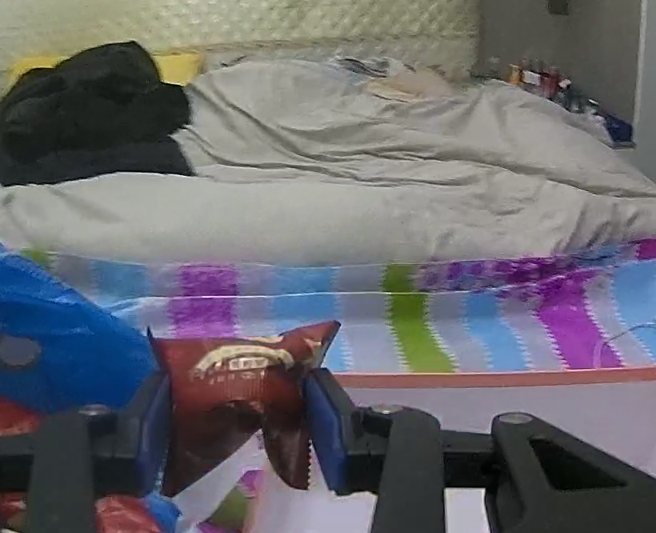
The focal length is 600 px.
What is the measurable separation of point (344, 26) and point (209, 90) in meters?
0.884

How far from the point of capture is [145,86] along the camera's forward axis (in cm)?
115.6

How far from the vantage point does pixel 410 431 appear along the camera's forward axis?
10.0 centimetres

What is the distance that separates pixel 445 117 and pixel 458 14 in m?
0.972

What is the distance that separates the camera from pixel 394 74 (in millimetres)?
1325

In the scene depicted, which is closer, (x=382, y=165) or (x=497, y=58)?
(x=382, y=165)

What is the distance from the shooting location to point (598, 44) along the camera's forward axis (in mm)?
1880

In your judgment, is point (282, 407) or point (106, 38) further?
point (106, 38)

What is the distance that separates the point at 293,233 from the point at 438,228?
0.199 meters

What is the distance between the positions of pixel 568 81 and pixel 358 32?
0.786m

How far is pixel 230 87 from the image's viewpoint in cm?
116.6

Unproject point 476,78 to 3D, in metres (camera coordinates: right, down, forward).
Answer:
(0.550, -0.663, 2.027)

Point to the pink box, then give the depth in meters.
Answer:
(592, 410), 0.459 meters

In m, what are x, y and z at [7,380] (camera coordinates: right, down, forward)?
(-0.102, 0.038, 0.169)

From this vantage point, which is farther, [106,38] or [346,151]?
[106,38]

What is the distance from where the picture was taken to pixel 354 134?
1.082 metres

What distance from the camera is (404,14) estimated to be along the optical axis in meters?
1.890

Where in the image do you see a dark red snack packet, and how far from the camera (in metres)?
(242, 388), 0.141 metres

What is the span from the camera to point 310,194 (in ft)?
2.723
